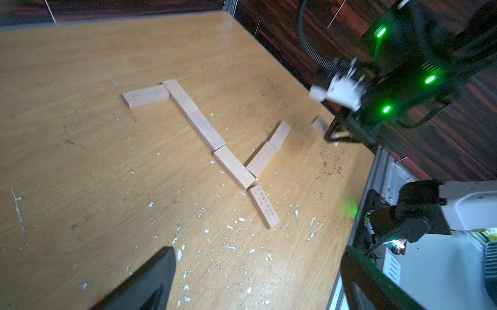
1. Left or right: which way must the jaws travel to line up with the plain plank located at [142, 97]?
1) left 2) right
1
2. distance gripper fingertips→the pale block located at [225, 157]?
1) 142 mm 2) 80 mm 3) 252 mm 4) 447 mm
3
3. How far is it, along the gripper's heading, from the fingertips to the plain plank located at [142, 97]?
1) 276 mm 2) 1458 mm 3) 481 mm 4) 838 mm
1
4. In image space from the wrist cam, does the gripper go up or down toward the plain plank located at [142, 97]?
1) down 2) up
2
